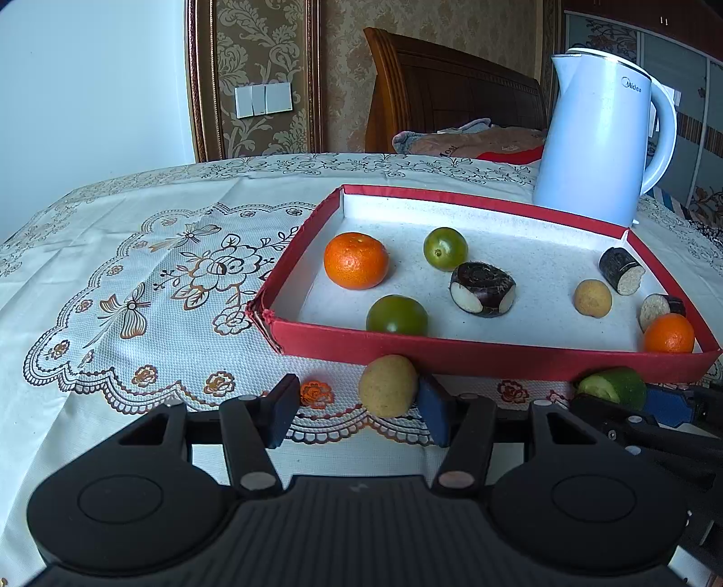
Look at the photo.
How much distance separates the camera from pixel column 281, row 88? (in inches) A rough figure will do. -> 31 inches or so.
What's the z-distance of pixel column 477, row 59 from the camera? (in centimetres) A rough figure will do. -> Around 129 centimetres.
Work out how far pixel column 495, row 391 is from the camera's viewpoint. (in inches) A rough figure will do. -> Estimated at 6 inches.
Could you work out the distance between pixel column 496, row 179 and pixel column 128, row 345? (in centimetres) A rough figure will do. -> I'd say 51 centimetres.
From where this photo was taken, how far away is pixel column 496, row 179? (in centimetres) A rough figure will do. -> I'd estimate 47 centimetres.
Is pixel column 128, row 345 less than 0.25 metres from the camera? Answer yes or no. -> yes
